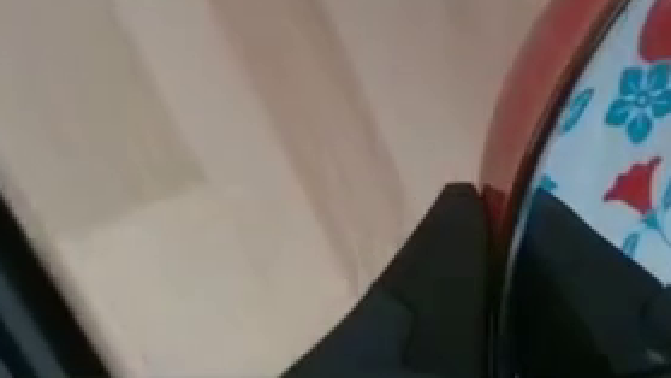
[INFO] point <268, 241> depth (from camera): 22 cm
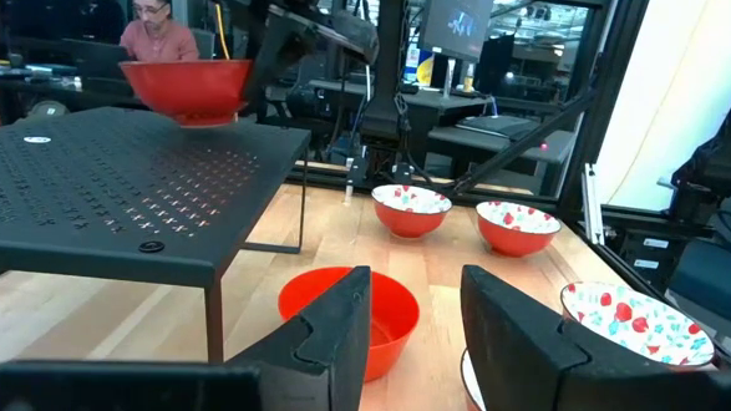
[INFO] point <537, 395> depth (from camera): 6 cm
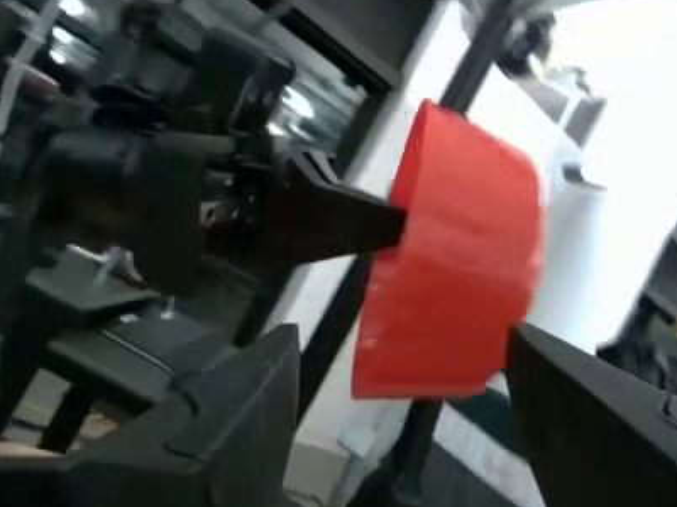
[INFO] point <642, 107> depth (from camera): 323 cm
